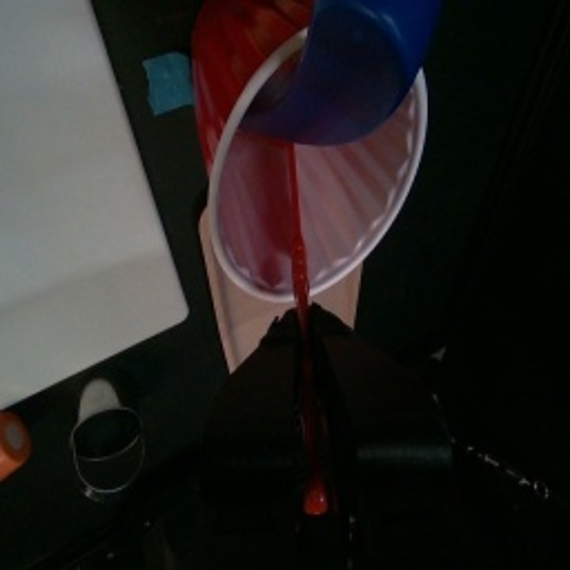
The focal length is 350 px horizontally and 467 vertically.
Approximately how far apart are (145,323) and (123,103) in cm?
14.2

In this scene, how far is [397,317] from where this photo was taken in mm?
495

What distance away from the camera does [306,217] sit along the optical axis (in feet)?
0.639

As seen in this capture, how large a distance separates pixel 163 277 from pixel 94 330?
0.063 metres

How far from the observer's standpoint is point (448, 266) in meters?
0.478

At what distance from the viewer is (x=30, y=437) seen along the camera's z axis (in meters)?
0.305

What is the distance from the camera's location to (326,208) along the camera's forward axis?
0.194 m

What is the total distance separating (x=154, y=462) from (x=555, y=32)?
535mm

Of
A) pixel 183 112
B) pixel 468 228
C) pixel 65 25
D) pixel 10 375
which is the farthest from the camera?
pixel 468 228

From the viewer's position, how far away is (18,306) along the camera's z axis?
238 millimetres

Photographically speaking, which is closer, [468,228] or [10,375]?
[10,375]

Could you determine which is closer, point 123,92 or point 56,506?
point 123,92

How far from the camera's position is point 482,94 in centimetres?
33.2

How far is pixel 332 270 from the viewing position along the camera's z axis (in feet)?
0.616

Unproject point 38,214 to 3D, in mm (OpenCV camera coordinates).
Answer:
(-153, -33, 213)

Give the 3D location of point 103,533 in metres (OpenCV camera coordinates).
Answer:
(-0.232, 0.234, 0.434)

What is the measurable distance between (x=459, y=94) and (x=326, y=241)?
0.717ft

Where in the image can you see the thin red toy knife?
[301, 279]
